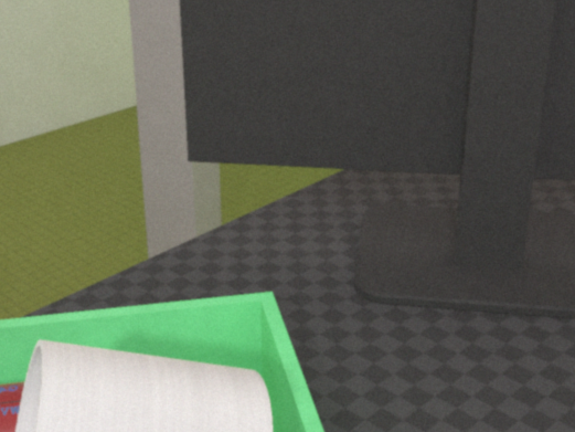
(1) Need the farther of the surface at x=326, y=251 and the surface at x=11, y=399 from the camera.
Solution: the surface at x=326, y=251
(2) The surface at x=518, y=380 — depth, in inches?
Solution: approx. 27.0 in
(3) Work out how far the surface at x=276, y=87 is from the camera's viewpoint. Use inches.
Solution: approx. 30.9 in
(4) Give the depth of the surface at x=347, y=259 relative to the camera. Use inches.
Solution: approx. 33.1 in
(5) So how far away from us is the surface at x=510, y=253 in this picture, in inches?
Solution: approx. 31.4 in
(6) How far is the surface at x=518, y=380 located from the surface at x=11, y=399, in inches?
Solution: approx. 14.1 in
